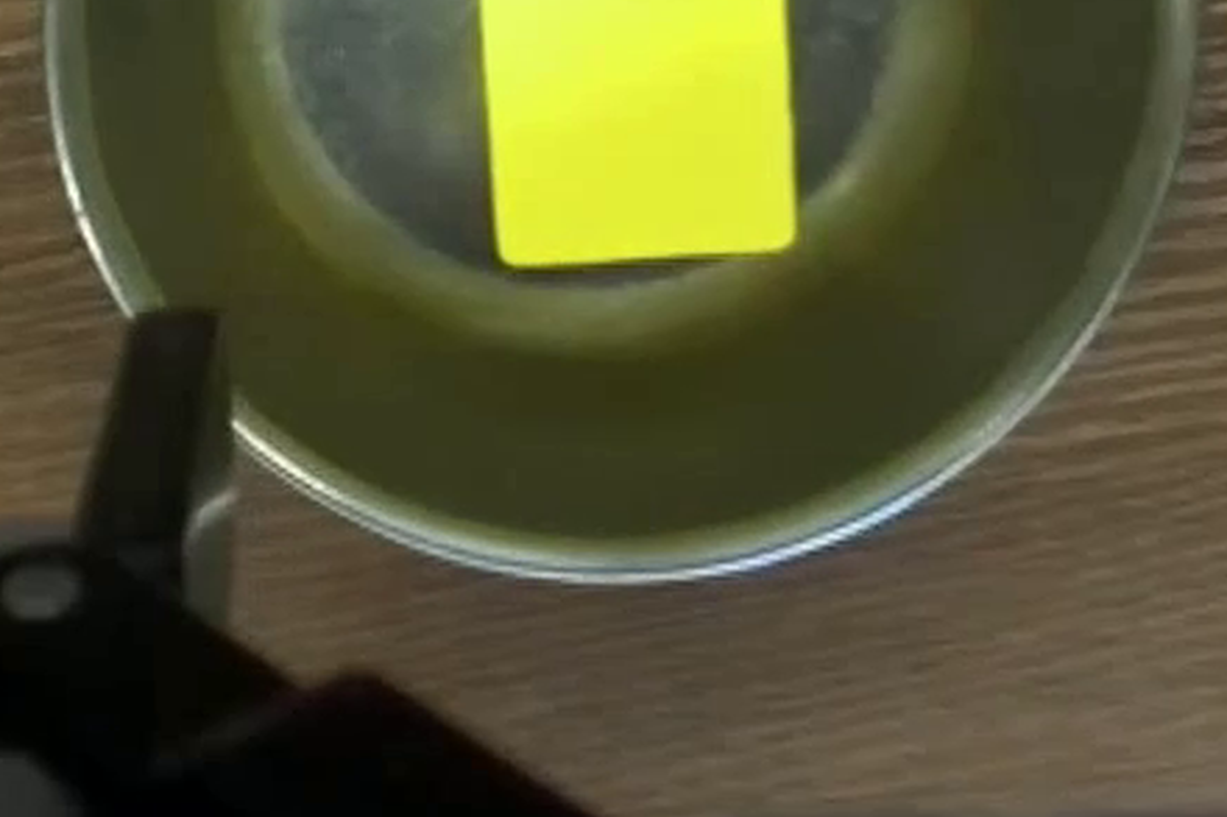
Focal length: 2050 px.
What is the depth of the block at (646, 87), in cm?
18.4
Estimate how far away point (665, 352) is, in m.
0.261
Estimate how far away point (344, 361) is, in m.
0.248
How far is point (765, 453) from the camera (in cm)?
23.6
